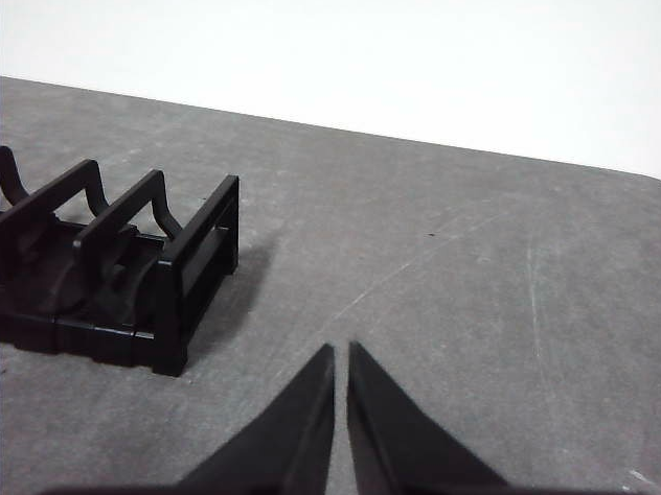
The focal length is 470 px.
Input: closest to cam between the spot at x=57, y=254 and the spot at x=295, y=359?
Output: the spot at x=295, y=359
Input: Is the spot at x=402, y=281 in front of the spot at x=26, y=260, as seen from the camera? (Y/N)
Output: N
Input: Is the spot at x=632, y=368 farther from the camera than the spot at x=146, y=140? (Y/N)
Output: N
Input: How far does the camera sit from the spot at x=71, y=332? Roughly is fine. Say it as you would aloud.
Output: eleven inches
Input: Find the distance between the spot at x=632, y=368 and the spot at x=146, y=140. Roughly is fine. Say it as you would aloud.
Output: twenty-two inches
